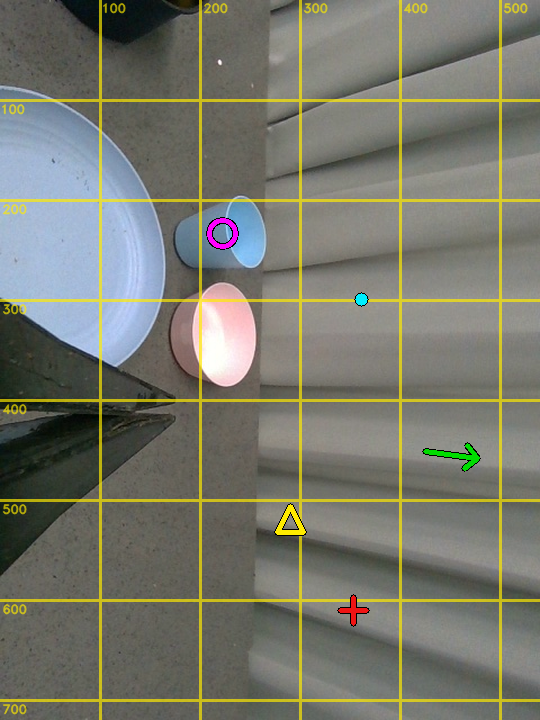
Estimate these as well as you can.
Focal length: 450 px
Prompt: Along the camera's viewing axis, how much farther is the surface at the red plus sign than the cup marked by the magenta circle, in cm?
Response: It's 11.7cm farther away.

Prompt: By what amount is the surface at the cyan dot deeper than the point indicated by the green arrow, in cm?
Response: My estimate is 8.4cm.

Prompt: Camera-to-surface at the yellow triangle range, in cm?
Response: Approximately 63.8cm.

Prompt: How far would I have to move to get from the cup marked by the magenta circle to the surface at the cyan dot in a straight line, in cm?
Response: 22.2cm

